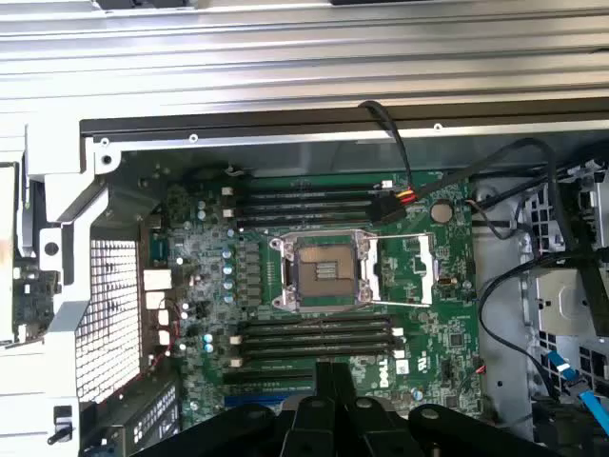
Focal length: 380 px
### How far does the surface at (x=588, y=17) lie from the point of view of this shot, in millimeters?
380mm.

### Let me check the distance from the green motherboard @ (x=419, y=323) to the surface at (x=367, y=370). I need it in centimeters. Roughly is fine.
7cm.

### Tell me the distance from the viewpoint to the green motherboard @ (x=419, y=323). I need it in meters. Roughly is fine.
0.36m.

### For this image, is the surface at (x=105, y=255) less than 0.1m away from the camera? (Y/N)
N.

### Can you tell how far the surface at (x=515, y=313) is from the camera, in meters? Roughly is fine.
0.37m.

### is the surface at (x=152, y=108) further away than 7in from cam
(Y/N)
Y.

